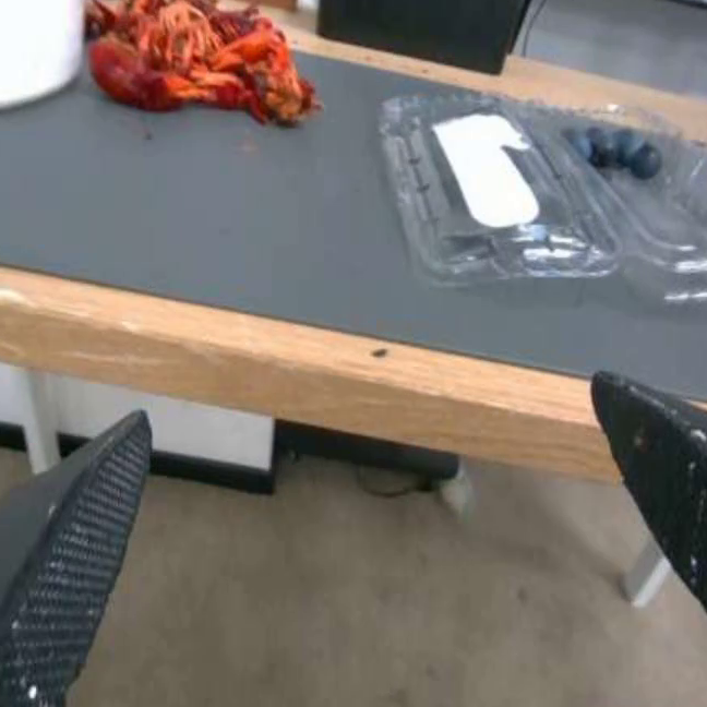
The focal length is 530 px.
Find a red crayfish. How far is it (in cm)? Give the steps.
Pixel: (162, 54)
Opposite edges: (95, 39), (293, 61)
Size in the image = sqrt((293 - 95)^2 + (61 - 39)^2) = 199 px
Actual size: about 12.9 cm
Depth = focal length * actual size / size in the image = 530 * 12.9 / 199 = 34.4 cm
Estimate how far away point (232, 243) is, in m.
0.245
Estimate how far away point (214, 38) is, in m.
0.427
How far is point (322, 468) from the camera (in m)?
1.237
